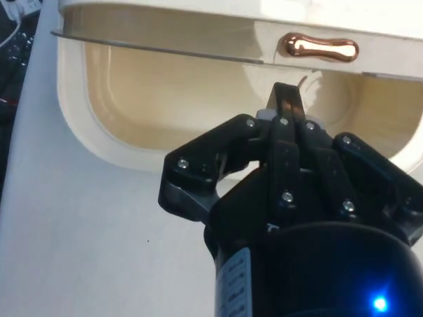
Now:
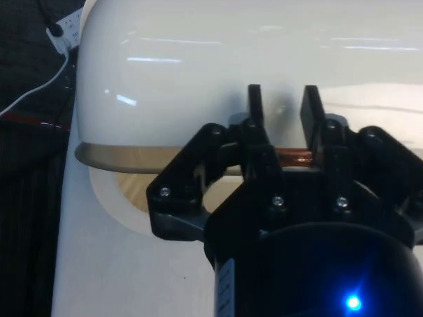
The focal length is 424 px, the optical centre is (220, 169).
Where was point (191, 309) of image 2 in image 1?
[152, 276]
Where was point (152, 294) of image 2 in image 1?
[109, 258]
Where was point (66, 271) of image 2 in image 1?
[10, 227]
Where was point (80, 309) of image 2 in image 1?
[24, 273]
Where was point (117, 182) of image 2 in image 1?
[88, 101]
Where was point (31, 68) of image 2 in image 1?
out of view
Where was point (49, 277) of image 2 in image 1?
out of view
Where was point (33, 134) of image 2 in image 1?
out of view
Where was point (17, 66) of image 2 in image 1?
out of view
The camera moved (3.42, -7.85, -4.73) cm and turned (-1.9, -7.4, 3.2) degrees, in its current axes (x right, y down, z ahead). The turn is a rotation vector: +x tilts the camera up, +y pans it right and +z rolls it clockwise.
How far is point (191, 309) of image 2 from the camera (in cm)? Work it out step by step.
Match in image 1: (152, 276)
Lens distortion: small
Without the rotation = (152, 276) rotated by (1.9, 7.4, -3.2) degrees = (213, 262)
Parallax in y = 262 - 309 = -47 px
Pixels from centre = 262 - 169 = 93 px
Depth = (focal length * move down - pixels from centre * move ahead) / parallax = (424 * (-7.85) - 93 * (-4.73)) / (-47) = (-3328.4 - (-439.89)) / (-47) = -2888.51 / (-47) = 61.5 cm
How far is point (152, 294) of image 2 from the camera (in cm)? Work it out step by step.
Match in image 1: (109, 258)
Lens distortion: small
Without the rotation = (109, 258) rotated by (1.9, 7.4, -3.2) degrees = (171, 246)
Parallax in y = 246 - 294 = -48 px
Pixels from centre = 246 - 169 = 77 px
Depth = (focal length * move down - pixels from centre * move ahead) / parallax = (424 * (-7.85) - 77 * (-4.73)) / (-48) = (-3328.4 - (-364.21)) / (-48) = -2964.19 / (-48) = 61.8 cm
